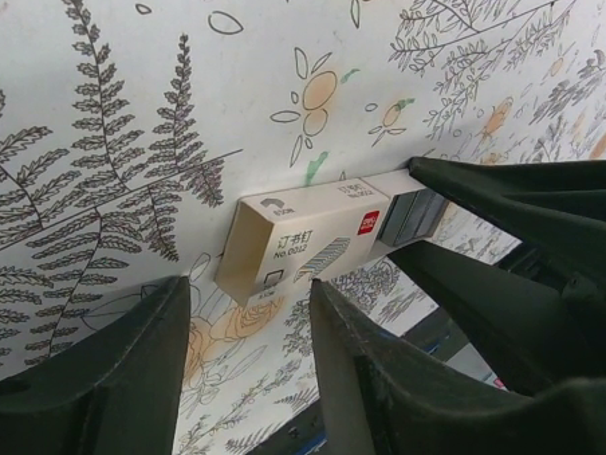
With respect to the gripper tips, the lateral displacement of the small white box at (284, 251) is 1 centimeter right.
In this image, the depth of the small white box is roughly 15 centimeters.
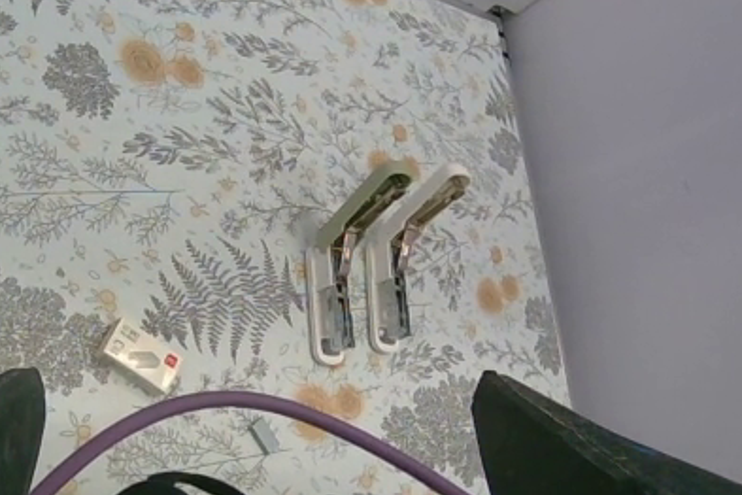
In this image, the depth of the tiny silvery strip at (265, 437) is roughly 57 centimeters.
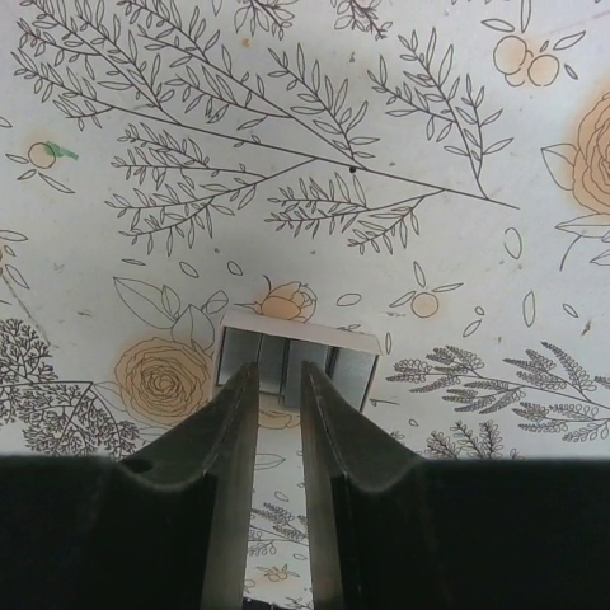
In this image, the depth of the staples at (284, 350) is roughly 17 centimeters.
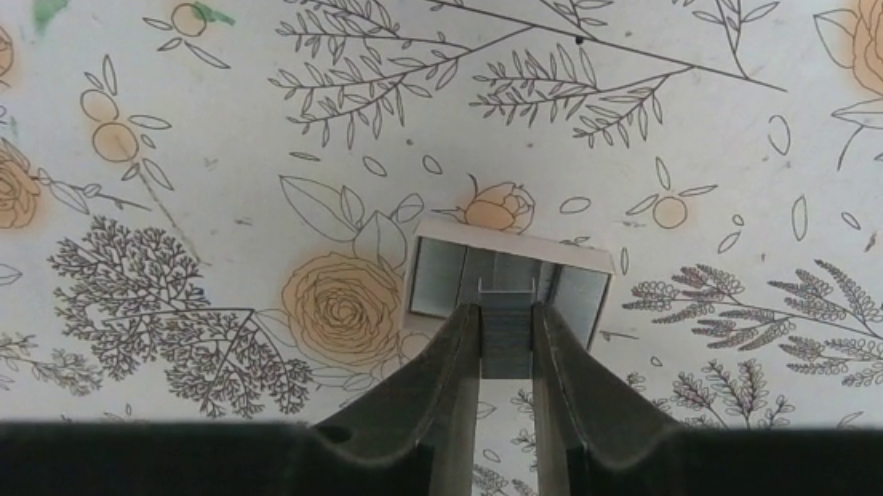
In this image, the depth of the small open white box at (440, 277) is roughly 17 centimeters.
